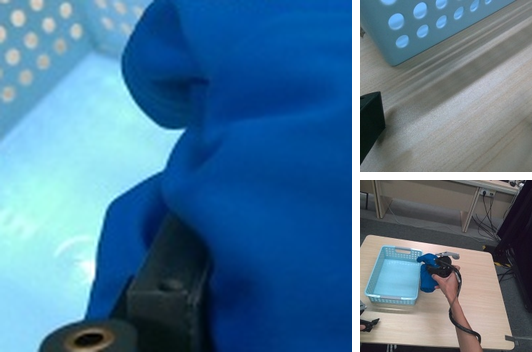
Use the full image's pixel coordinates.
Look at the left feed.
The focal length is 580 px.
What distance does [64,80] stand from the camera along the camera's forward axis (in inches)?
14.86

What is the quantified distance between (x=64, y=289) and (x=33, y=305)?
0.016m

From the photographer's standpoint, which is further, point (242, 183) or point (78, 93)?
point (78, 93)

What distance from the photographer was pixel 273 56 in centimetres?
8.0

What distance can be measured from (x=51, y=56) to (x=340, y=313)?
329 millimetres

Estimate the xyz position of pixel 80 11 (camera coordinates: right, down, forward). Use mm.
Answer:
(-56, -100, 371)

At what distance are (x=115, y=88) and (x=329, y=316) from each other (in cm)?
31.7

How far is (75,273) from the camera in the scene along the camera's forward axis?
29.3cm

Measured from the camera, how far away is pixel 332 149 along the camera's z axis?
6.8 cm

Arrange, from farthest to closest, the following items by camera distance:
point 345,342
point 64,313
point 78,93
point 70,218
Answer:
point 78,93 → point 70,218 → point 64,313 → point 345,342

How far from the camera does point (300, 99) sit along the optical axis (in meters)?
0.075

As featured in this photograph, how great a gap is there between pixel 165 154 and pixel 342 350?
0.270 metres

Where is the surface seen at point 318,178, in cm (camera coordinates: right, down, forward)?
(1.7, 0.0, 6.7)

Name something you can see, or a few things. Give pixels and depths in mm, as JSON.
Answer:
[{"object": "bunched blue cloth", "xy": [350, 215], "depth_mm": 65}]

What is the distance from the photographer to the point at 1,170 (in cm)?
34.4

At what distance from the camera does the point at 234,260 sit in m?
0.068

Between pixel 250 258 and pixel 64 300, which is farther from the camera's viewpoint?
pixel 64 300

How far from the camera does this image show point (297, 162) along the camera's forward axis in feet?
0.225
